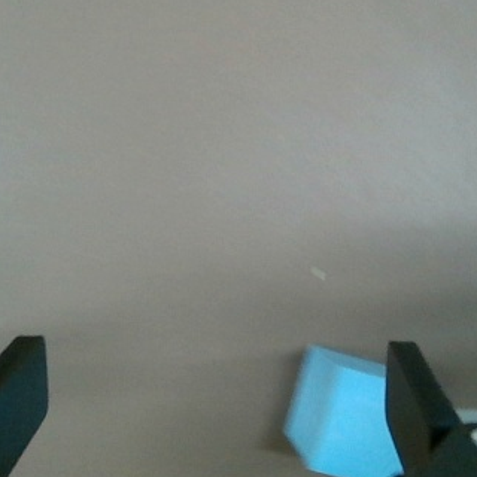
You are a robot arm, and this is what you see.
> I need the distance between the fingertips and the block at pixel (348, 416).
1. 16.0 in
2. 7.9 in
2
